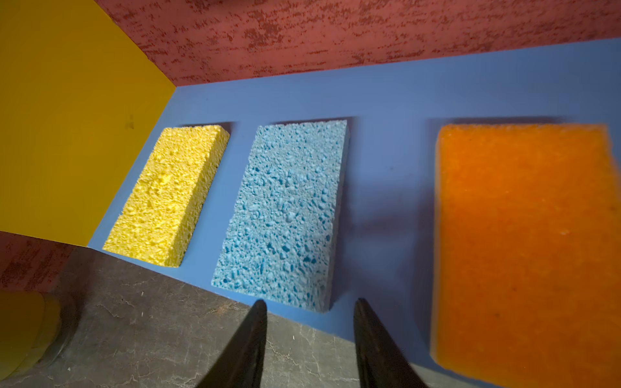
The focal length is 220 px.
### If the left and right halves of the photo were swapped, would the yellow sponge at pixel (149, 236) end up in the right half?
yes

### To tow the blue board at pixel (553, 84) closer to the centre of the photo, which side of it should the rope be tied to, left or right?
left

### If this photo were flipped top-to-bottom, which side of the yellow sponge at pixel (149, 236) would the orange-faced sponge at pixel (527, 318) be on: left or right?
right

